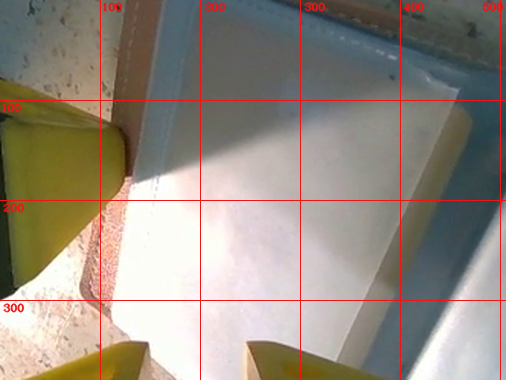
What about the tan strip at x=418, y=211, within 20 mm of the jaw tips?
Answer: No
